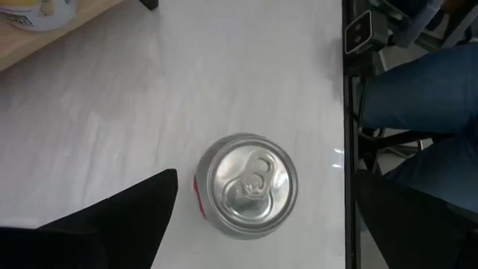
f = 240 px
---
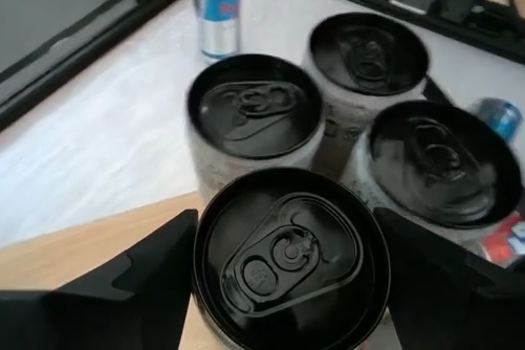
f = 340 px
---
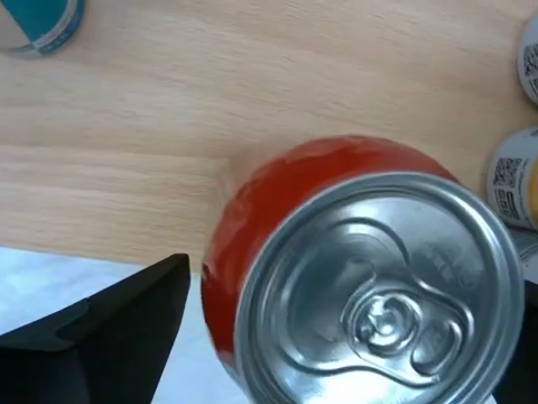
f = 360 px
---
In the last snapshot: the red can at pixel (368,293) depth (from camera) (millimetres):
68
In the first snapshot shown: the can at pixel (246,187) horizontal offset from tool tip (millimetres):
left: 7
